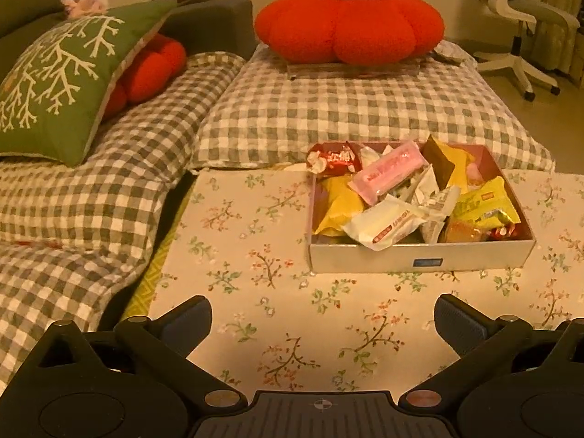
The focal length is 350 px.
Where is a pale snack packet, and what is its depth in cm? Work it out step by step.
Pixel: (378, 178)
Edge pixels: (378, 159), (398, 184)
Size in pixels = √((398 − 378)² + (184 − 159)²) = 32 px
Physical size ≈ 3.8 cm
Distance from the camera = focal length × physical size / size in pixels = 350 × 3.8 / 32 = 41.6 cm
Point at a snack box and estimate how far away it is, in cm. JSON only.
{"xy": [332, 255], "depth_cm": 35.4}
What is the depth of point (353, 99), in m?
0.519
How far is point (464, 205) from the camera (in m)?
0.379
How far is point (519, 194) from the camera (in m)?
0.460
